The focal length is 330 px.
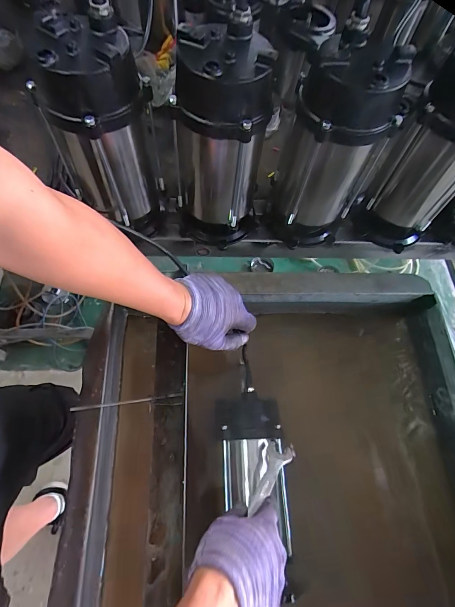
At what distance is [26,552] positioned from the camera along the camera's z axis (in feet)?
3.43

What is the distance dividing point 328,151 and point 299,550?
0.60m

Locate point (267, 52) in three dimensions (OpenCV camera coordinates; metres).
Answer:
(0.045, -0.277, 0.364)

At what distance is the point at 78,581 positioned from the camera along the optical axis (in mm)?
387

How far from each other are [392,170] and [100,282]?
47.6 centimetres

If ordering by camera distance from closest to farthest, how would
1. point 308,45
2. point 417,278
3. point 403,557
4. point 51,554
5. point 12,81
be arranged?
point 403,557
point 417,278
point 308,45
point 12,81
point 51,554

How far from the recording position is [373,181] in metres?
0.60

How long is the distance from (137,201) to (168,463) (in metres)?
0.39

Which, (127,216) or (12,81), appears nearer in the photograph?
(127,216)

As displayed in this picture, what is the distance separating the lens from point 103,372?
0.47 meters

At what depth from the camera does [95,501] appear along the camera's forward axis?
44.0cm

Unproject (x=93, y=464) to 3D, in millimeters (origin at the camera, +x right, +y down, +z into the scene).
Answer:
(-177, 213, 434)

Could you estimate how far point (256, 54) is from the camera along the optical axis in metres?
0.36

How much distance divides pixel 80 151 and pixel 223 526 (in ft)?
1.59

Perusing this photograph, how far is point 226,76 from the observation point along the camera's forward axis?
1.173 feet

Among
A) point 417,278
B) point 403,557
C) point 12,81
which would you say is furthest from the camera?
point 12,81

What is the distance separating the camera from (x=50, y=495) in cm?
102.2

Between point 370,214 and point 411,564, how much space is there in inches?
21.90

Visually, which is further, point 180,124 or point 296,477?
point 296,477

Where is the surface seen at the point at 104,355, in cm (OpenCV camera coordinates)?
(-17.8, 7.6, 47.6)

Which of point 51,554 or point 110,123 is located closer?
point 110,123

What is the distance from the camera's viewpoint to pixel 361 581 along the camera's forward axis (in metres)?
0.48

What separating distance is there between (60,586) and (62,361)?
1.02 m
